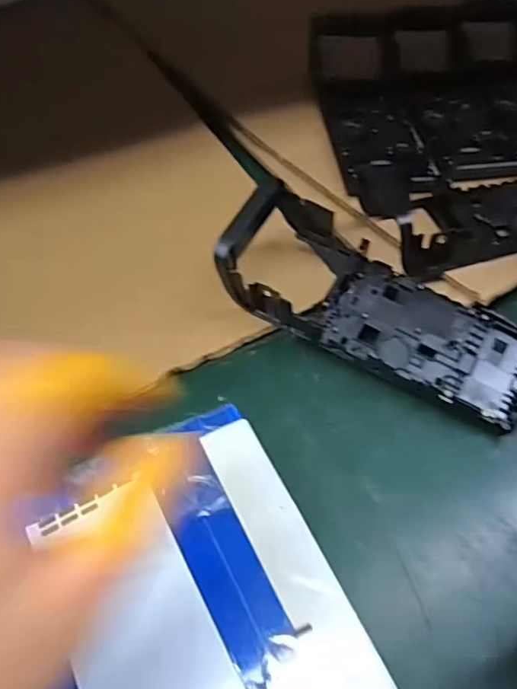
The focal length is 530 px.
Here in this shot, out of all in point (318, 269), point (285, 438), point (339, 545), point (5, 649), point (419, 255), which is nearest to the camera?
point (5, 649)

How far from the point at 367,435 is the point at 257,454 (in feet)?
0.229

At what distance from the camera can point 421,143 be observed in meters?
0.488

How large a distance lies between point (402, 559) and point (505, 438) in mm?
106

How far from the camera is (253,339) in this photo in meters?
0.371

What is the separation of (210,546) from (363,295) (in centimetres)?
19.5

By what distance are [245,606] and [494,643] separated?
134mm

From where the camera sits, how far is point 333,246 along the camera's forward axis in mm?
389

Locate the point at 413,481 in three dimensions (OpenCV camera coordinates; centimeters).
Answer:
(9.4, 8.3, 30.6)

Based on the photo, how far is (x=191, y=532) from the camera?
0.925ft

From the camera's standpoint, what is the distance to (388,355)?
1.142 ft

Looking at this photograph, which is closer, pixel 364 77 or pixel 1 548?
pixel 1 548

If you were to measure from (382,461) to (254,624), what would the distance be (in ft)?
0.395

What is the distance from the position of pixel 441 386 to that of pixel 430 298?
0.219 ft

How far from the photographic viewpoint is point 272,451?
0.316 meters

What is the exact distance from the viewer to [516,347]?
34.6cm

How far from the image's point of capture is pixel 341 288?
37.3 cm

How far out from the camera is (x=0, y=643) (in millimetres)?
128

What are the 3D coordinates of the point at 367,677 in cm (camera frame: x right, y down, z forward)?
(5.3, 16.3, 23.7)

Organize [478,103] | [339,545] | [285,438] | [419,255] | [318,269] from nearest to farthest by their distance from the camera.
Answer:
[339,545]
[285,438]
[419,255]
[318,269]
[478,103]

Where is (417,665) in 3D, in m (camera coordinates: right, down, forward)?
(0.081, 0.164, 0.245)

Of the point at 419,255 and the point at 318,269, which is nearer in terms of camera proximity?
the point at 419,255

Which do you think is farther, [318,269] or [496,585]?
[318,269]
